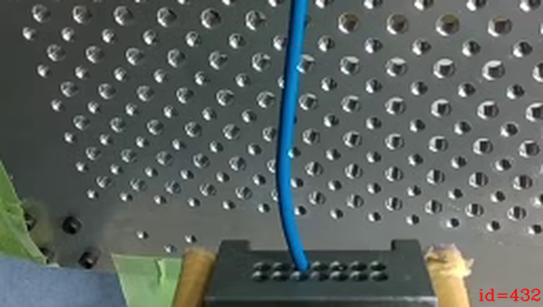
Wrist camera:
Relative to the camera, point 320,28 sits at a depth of 269 mm.
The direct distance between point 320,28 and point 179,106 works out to 84 mm.
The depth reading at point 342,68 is 278 mm.
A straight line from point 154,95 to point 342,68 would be 94 mm long.
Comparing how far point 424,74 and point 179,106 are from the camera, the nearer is point 424,74.
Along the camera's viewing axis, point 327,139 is 304 mm out.
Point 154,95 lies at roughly 311 mm from the camera.
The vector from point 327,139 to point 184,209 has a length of 100 mm.
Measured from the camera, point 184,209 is 356 mm away.
